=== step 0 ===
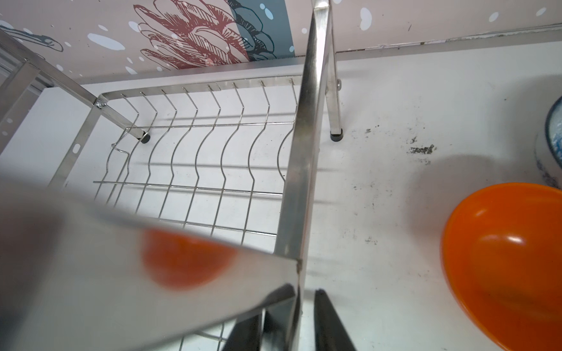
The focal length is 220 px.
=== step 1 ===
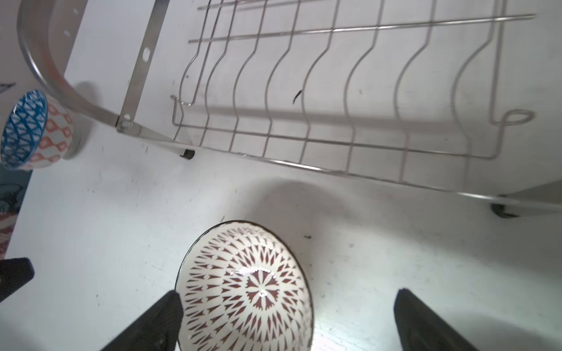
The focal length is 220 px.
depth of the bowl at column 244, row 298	20.0 cm.
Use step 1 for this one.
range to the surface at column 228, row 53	27.1 cm.
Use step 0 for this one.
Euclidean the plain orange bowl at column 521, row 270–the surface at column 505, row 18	30.5 cm.
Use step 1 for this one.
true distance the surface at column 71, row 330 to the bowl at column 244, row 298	28.7 cm.
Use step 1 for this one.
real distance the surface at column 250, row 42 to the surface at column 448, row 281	29.3 cm.
